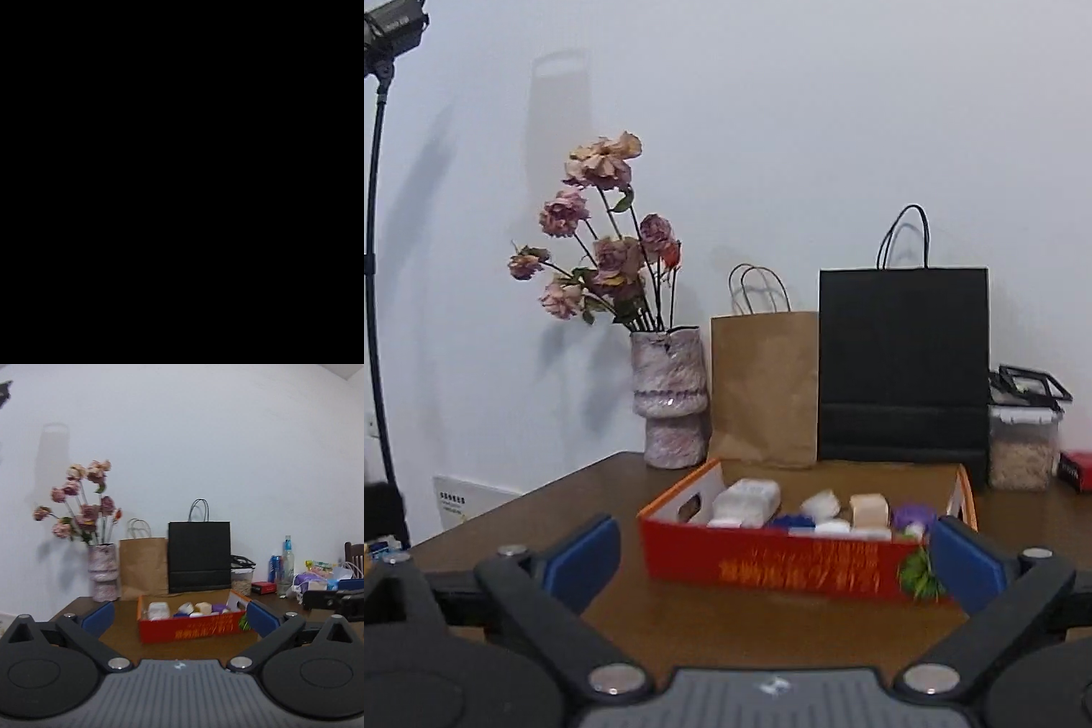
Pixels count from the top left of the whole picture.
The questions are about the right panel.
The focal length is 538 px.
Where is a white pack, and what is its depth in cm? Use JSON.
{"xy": [751, 499], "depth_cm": 65.3}
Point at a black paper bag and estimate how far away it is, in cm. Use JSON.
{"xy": [902, 366], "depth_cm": 75.5}
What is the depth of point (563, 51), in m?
0.98
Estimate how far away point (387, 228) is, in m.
1.29
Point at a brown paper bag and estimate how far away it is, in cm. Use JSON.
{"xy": [765, 388], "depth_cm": 87.7}
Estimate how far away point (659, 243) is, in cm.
76.7
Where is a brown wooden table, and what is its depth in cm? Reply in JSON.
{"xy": [776, 632], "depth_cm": 43.0}
